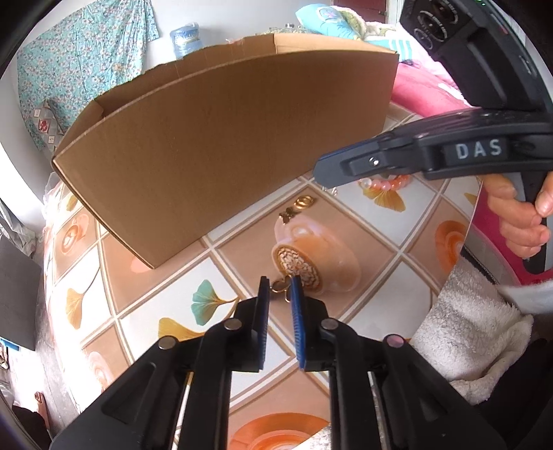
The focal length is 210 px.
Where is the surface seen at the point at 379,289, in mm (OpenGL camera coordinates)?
(68, -37, -126)

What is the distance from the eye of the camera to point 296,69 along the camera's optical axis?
10.0cm

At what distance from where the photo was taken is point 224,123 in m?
0.104

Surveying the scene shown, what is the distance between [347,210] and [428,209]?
3.30 inches

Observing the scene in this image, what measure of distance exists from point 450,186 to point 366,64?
0.513 feet

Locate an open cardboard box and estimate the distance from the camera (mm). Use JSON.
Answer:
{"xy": [221, 152], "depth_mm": 117}

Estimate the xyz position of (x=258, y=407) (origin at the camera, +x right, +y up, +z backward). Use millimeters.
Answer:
(-11, -99, -91)

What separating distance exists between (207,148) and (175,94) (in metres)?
0.039

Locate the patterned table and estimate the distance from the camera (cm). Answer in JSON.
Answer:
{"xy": [166, 298], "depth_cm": 13.2}

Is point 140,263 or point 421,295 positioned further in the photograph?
point 140,263

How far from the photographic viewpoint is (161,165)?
97 mm

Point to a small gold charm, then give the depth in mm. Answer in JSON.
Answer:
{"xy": [286, 216], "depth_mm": 164}

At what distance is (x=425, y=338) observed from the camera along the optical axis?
0.102m

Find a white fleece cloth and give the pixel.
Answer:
[474,332]

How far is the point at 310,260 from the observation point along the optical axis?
142 millimetres

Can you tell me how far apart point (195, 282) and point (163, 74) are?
0.900 feet

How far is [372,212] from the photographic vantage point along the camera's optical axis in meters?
0.161

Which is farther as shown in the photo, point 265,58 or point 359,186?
point 359,186

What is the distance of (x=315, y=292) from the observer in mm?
129

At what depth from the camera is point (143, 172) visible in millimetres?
92
